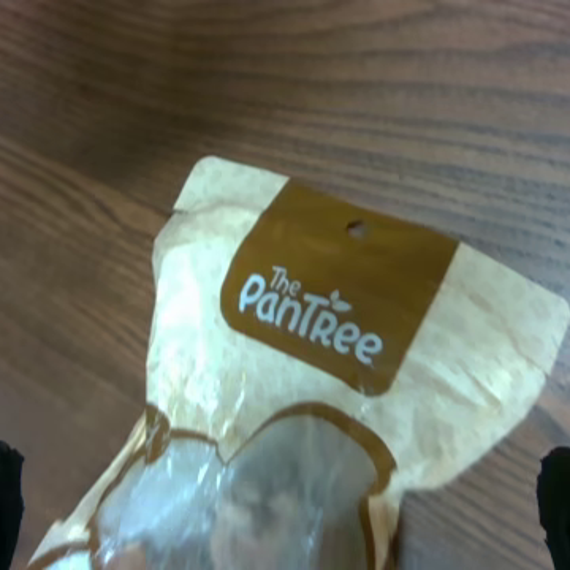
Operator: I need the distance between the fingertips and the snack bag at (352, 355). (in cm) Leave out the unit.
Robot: 7.4
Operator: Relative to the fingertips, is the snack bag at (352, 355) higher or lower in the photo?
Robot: higher
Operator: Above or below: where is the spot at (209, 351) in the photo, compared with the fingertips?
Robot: above
